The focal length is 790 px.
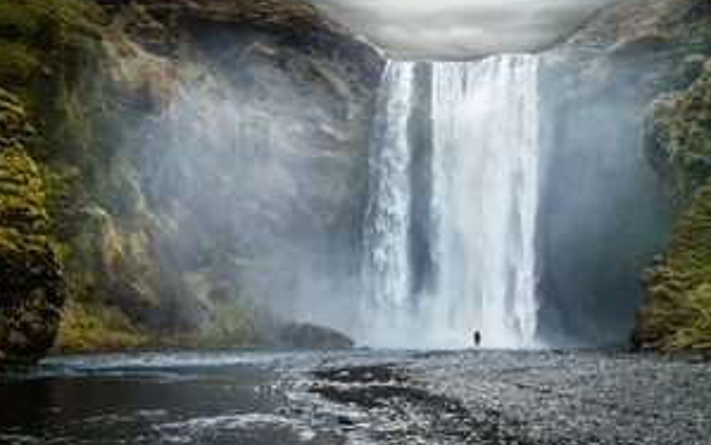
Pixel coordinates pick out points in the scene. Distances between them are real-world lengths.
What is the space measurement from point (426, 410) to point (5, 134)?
61.4m

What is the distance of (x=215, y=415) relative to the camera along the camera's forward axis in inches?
1014

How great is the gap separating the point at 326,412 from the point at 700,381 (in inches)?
803

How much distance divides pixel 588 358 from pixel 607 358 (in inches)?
77.5

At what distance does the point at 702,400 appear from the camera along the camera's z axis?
2688 cm

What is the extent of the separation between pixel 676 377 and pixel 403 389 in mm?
15473

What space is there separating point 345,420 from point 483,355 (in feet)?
159

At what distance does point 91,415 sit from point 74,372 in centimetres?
2511

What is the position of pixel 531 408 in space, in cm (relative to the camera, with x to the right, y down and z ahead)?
(594, 624, 2577)

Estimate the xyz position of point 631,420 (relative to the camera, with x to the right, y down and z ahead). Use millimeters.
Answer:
(7991, 5718, 21818)

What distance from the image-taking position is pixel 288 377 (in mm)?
44024

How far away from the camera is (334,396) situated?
3176 cm

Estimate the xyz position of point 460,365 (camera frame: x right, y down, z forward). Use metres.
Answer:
(7.32, 9.83, 53.51)

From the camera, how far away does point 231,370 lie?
173ft

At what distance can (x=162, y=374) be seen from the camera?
157 ft

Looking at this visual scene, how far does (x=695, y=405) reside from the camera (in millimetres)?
25309

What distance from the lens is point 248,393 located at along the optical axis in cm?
3377

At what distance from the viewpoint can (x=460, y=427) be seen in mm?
21458
